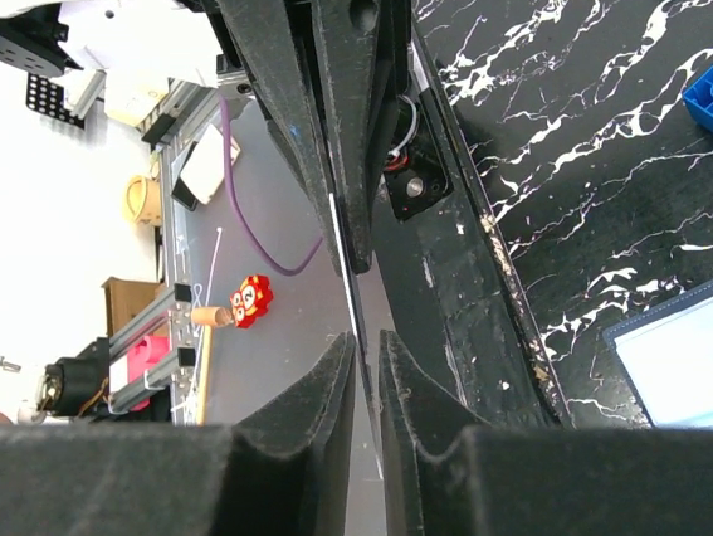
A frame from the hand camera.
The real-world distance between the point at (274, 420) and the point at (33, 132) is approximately 112.8 inches.
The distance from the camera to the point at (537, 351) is 15.4 inches.
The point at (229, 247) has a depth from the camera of 29.4 inches.
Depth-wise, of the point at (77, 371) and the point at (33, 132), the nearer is the point at (77, 371).
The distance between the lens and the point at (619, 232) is 14.2 inches.
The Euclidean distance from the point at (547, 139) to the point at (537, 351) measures 7.1 inches.
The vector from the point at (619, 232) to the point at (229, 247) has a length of 21.5 inches.
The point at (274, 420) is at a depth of 3.2 inches.
